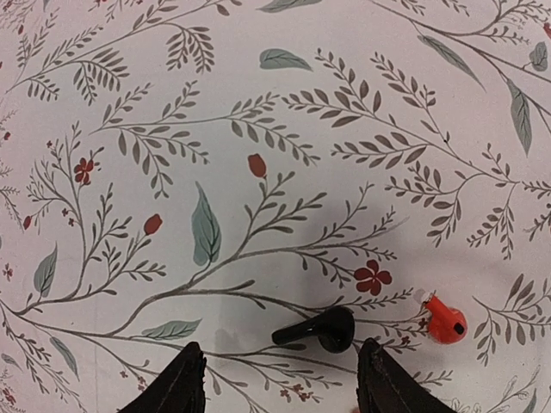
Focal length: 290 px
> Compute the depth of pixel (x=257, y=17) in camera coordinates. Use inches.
4.7 in
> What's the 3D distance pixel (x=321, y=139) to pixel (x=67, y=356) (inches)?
6.6 in
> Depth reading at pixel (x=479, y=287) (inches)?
4.2 in
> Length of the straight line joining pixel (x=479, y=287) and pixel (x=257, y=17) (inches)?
6.3 in
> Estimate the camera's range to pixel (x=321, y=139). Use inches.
4.5 in
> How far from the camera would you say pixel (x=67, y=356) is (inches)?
4.5 in
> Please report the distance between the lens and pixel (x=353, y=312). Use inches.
4.3 in
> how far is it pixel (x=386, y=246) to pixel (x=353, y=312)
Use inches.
1.2 in
